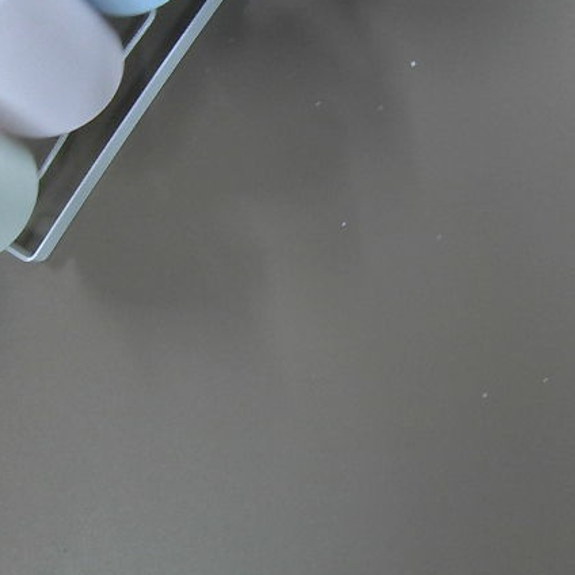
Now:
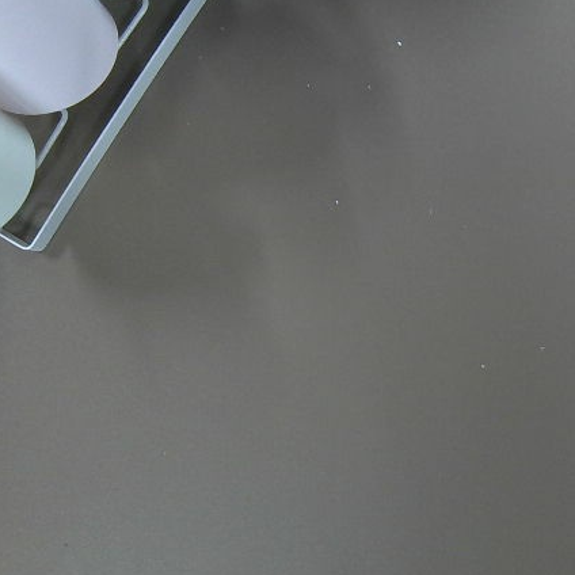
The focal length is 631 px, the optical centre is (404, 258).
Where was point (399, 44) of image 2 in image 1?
[413, 64]
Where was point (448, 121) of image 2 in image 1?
[459, 146]
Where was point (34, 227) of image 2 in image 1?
[37, 236]
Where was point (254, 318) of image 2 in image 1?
[254, 338]
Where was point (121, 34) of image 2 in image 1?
[126, 45]
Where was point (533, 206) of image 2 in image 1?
[541, 238]
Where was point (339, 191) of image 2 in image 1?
[345, 214]
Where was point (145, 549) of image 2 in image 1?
[141, 560]
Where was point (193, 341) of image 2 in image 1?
[193, 358]
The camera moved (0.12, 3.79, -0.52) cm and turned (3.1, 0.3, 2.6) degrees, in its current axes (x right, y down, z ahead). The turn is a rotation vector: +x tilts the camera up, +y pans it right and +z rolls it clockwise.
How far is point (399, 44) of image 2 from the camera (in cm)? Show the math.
In image 1: (413, 64)
Lens distortion: small
Without the rotation = (413, 64) rotated by (-3.1, -0.3, -2.6) degrees = (402, 101)
Parallax in y = 101 - 44 = 57 px
Pixels from centre = 101 - 258 = -157 px
Depth = (focal length * move down - pixels from centre * move ahead) / parallax = (631 * 3.79 - (-157) * (-0.52)) / 57 = (2391.49 - 81.64) / 57 = 2309.85 / 57 = 40.5 cm
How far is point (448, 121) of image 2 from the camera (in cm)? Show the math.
In image 1: (459, 146)
Lens distortion: small
Without the rotation = (459, 146) rotated by (-3.1, -0.3, -2.6) degrees = (451, 179)
Parallax in y = 179 - 121 = 58 px
Pixels from centre = 179 - 258 = -79 px
Depth = (focal length * move down - pixels from centre * move ahead) / parallax = (631 * 3.79 - (-79) * (-0.52)) / 58 = (2391.49 - 41.08) / 58 = 2350.41 / 58 = 40.5 cm
